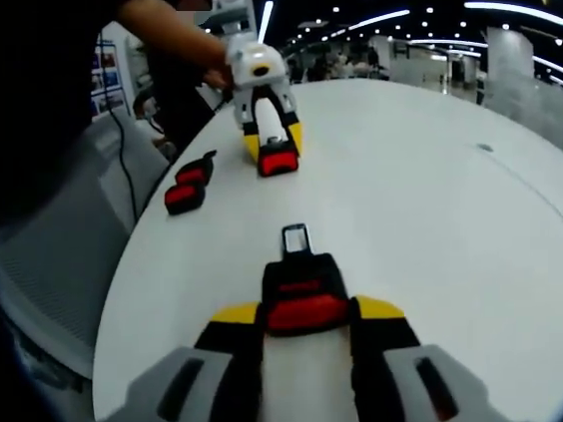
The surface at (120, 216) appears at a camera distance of 0.257m.
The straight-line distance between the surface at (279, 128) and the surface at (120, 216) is 0.381m.
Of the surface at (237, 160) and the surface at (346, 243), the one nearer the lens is the surface at (346, 243).
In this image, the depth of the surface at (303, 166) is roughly 0.288m.
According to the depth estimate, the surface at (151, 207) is 0.292m from the camera.
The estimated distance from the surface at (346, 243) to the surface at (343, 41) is 6.252m.
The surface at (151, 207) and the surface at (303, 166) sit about 0.246m from each other.
